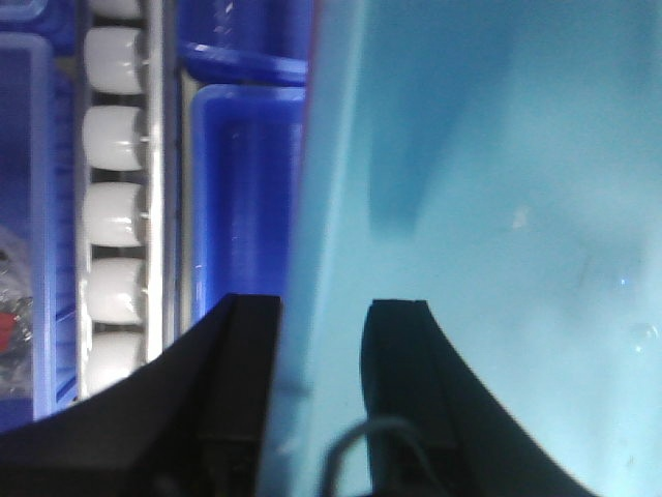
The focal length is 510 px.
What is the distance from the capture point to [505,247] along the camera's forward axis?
0.18m

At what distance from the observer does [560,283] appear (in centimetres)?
18.1

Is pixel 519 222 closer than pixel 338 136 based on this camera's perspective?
No

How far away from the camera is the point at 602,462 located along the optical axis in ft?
0.64

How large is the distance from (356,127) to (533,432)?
0.428 feet

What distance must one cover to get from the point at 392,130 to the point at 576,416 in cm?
12.7

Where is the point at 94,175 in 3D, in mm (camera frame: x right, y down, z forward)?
(-114, -25, 259)

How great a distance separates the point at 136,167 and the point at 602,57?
0.654 ft

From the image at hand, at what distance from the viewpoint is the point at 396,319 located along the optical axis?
0.358 feet

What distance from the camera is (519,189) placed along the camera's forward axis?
0.17 m

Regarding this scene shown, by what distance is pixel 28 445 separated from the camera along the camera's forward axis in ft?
0.20

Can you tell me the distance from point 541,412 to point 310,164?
5.85 inches

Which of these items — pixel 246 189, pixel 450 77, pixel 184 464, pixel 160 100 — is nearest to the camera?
pixel 184 464

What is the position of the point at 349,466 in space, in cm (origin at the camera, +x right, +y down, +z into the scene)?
(1.1, 8.9, 18.9)

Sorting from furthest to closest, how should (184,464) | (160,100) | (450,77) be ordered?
1. (160,100)
2. (450,77)
3. (184,464)

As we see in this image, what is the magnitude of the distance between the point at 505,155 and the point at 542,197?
2.0cm

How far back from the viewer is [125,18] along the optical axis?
23.7cm

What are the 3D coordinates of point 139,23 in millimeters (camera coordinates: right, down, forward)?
(-84, -94, 238)

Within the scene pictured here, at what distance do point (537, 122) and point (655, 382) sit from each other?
0.354 feet

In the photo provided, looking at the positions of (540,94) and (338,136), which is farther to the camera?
(540,94)

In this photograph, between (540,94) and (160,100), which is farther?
(160,100)

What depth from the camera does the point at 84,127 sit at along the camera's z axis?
26.4cm

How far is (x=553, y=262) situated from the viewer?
0.18m
